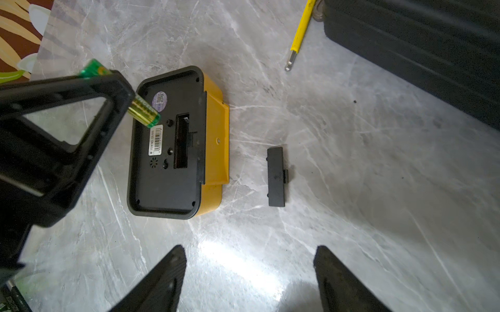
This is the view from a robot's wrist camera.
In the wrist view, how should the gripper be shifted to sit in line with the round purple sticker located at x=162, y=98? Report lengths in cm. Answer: left by 10.2 cm, up by 5.3 cm
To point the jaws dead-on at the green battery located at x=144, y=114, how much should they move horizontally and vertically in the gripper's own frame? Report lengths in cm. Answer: left by 7.6 cm, up by 5.6 cm
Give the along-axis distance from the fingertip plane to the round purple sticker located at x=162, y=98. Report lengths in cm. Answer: ~14.5 cm
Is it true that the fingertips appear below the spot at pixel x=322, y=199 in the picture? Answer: yes
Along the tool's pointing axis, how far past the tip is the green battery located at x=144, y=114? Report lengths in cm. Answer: ~6.2 cm
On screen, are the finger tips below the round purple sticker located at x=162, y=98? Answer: yes
